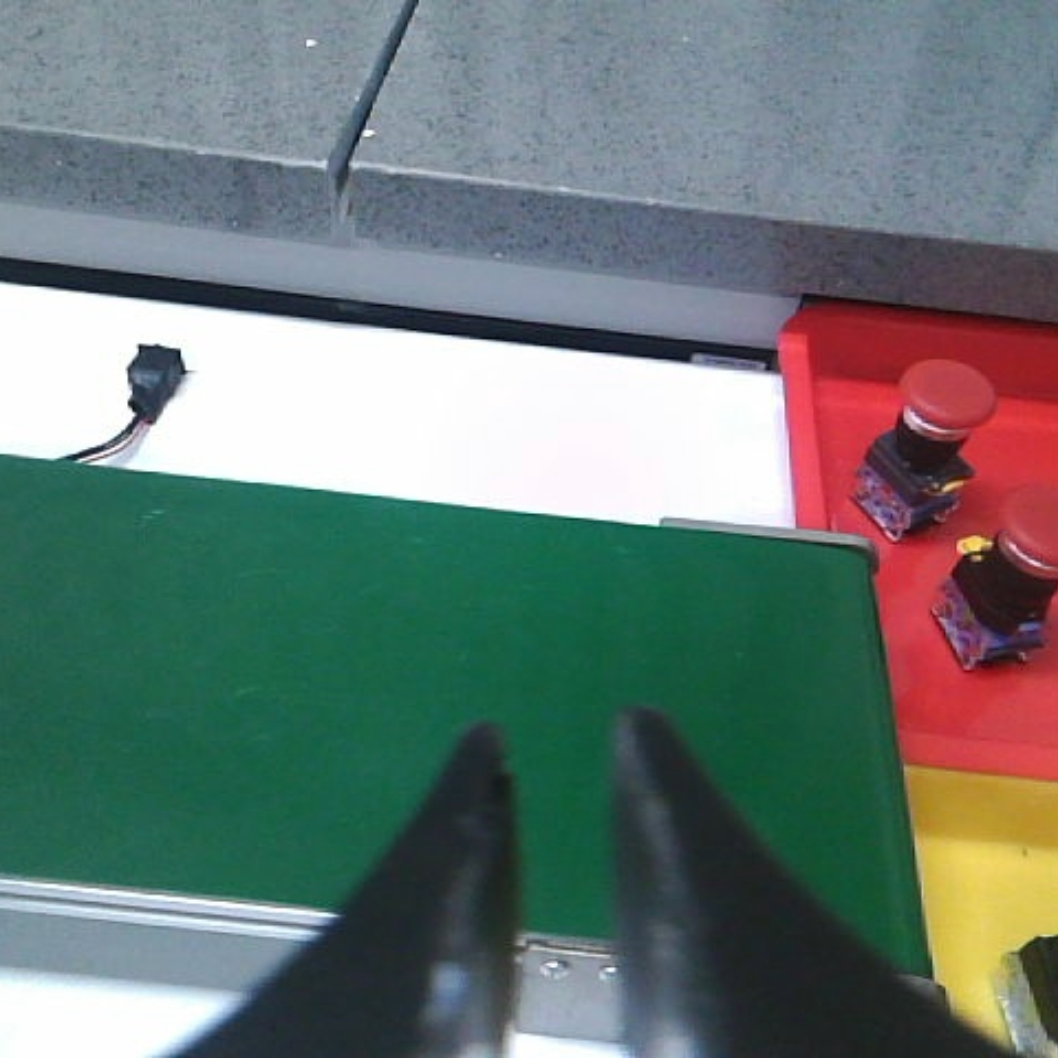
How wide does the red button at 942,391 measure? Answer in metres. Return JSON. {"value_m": 0.036}
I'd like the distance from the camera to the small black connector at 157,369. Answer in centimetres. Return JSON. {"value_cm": 50.8}
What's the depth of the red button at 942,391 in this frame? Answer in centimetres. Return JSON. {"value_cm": 43.6}
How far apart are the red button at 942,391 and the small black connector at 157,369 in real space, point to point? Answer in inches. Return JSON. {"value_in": 13.8}
